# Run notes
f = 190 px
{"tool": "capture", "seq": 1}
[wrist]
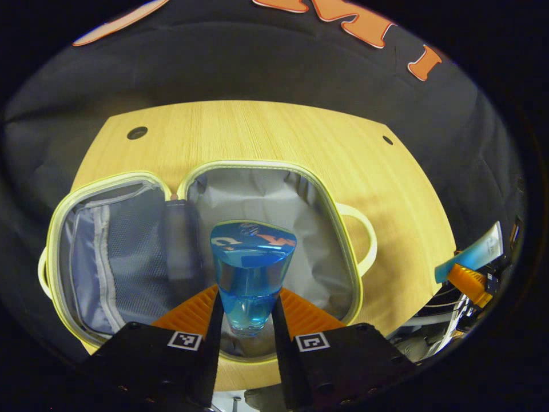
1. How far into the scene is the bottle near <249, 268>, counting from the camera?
approx. 8.0cm
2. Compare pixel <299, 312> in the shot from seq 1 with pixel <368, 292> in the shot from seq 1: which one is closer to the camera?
pixel <299, 312> in the shot from seq 1
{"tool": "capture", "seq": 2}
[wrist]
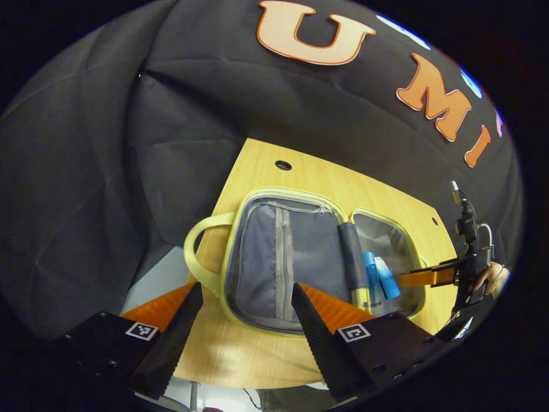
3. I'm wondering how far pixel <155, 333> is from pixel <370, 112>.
approx. 72.1cm
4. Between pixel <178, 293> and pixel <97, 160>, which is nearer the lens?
pixel <178, 293>
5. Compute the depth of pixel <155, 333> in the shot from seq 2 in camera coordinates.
approx. 5.3cm
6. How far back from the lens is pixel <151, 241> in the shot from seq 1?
approx. 21.4cm
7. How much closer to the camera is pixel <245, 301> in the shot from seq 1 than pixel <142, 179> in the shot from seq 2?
55.1cm
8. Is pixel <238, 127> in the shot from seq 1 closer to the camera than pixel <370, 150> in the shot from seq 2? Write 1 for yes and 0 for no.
1
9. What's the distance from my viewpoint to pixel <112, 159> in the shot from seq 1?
approx. 30.1cm
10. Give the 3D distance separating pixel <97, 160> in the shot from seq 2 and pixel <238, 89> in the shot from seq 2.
approx. 52.2cm
